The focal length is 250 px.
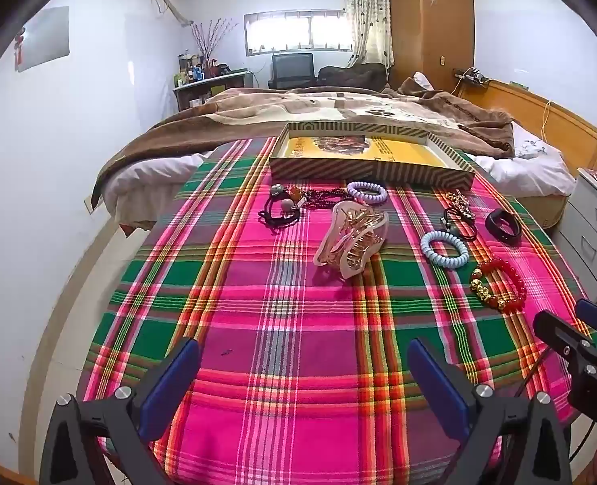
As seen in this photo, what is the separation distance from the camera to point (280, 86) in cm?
225.0

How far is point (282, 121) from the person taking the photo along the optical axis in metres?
0.805

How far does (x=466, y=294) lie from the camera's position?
184 millimetres

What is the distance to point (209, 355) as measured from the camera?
0.520ft

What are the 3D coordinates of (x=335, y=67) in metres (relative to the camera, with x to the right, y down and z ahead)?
(0.349, -1.742, 1.988)

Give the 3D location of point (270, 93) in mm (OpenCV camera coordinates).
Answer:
(-153, -797, 1144)

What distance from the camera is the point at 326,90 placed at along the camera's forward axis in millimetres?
1611

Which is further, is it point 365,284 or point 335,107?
point 335,107

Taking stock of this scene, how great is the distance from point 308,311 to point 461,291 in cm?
14.2

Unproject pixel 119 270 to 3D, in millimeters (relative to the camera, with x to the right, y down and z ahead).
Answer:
(-889, 114, 993)

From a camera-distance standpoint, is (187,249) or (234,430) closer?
(234,430)

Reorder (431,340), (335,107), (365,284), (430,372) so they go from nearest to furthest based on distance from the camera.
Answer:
(430,372) → (431,340) → (365,284) → (335,107)

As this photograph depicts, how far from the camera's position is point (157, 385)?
65 mm

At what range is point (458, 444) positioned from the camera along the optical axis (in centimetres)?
9.2

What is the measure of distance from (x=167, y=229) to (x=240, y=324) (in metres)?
0.182

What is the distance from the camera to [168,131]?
0.671m

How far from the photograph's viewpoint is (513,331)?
0.147m

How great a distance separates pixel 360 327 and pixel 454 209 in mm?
227

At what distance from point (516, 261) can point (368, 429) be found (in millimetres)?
260

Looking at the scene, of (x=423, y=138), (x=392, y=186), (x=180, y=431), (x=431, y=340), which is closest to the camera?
(x=180, y=431)

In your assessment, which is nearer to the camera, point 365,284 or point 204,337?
point 204,337

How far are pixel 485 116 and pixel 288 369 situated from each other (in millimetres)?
1606

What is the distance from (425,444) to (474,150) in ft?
3.026
